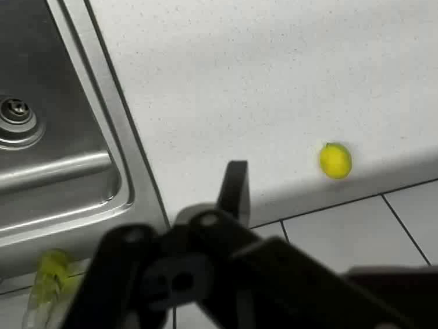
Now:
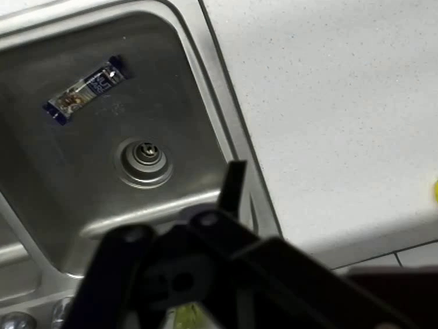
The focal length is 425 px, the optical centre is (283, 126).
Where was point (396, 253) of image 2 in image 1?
[282, 221]
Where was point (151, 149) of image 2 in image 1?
[21, 107]
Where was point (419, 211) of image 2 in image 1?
[304, 177]
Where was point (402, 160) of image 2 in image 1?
[289, 125]
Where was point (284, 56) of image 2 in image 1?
[159, 3]
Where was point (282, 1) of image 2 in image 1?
out of view
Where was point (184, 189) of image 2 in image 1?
[57, 152]
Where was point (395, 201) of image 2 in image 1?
[282, 167]
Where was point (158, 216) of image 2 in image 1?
[27, 180]
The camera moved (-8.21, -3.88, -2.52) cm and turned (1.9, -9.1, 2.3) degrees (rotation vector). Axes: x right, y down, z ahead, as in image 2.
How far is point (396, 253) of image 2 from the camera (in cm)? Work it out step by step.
Match in image 1: (282, 221)
Lens distortion: small
Without the rotation = (282, 221) rotated by (-1.9, 9.1, -2.3) degrees = (355, 236)
Disparity in x = 355 - 396 = -41 px
Pixels from centre = 355 - 283 = 72 px
Depth = (focal length · move right - pixels from centre · move ahead) / disparity = (425 · (-8.21) - 72 · (-2.52)) / (-41) = (-3489.25 - (-181.44)) / (-41) = -3307.81 / (-41) = 80.7 cm
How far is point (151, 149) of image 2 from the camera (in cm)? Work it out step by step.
Match in image 1: (21, 107)
Lens distortion: small
Without the rotation = (21, 107) rotated by (-1.9, 9.1, -2.3) degrees = (106, 130)
Disparity in x = 106 - 151 = -45 px
Pixels from centre = 106 - 283 = -177 px
Depth = (focal length · move right - pixels from centre · move ahead) / disparity = (425 · (-8.21) - (-177) · (-2.52)) / (-45) = (-3489.25 - 446.04) / (-45) = -3935.29 / (-45) = 87.5 cm
